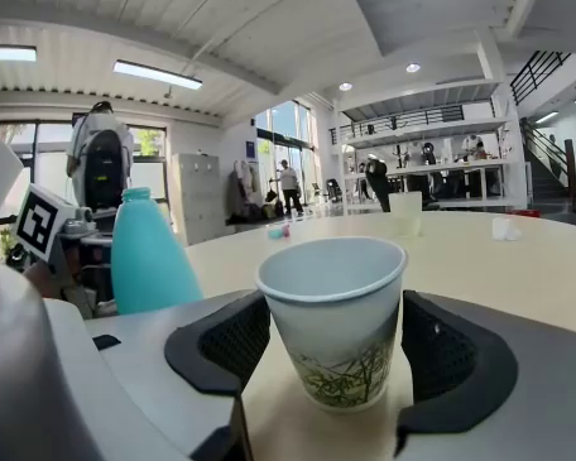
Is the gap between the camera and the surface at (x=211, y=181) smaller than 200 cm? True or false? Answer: false
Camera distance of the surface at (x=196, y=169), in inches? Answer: 143.5 in
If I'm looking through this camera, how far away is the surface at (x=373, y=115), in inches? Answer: 82.5 in
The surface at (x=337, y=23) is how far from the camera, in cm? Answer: 140.2 cm
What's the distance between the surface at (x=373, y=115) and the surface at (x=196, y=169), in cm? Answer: 336.9 cm
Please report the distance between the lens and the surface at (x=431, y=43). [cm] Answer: 130.1 cm
